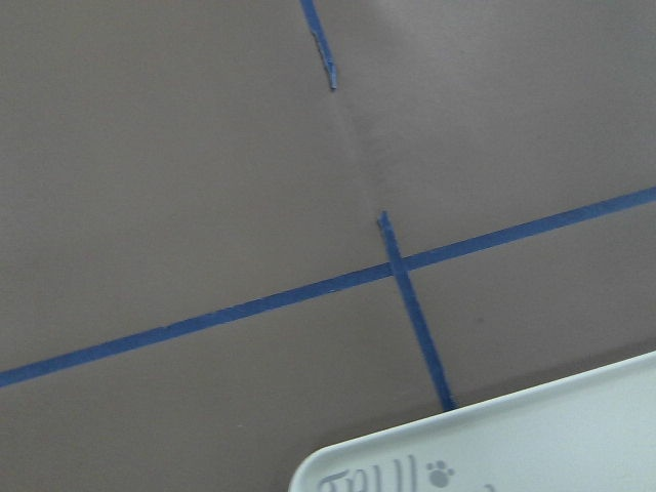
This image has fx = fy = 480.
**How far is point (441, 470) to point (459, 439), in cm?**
2.2 cm.

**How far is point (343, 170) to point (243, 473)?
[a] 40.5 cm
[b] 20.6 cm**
b

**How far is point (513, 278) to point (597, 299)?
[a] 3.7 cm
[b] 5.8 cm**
b

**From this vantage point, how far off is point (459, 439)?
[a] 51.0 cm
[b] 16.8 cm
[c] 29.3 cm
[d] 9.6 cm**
c

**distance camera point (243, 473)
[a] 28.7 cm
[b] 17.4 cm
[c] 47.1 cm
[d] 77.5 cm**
a

